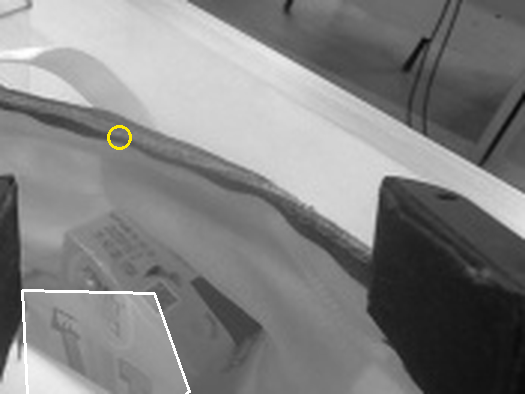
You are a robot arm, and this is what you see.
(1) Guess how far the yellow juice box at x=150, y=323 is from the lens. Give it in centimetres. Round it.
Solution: 19 centimeters
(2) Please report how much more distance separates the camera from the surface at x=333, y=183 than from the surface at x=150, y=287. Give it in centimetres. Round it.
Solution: 24 centimeters
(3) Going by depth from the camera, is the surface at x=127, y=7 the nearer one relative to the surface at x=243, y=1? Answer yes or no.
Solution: Yes
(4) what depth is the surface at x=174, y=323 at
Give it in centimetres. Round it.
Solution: 19 centimeters
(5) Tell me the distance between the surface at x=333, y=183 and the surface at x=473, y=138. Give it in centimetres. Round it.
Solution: 151 centimeters
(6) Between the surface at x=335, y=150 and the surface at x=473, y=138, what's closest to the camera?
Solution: The surface at x=335, y=150
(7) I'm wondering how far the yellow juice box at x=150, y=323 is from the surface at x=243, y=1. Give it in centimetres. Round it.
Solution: 207 centimeters
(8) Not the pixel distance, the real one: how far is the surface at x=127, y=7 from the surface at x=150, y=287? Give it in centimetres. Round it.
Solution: 40 centimeters
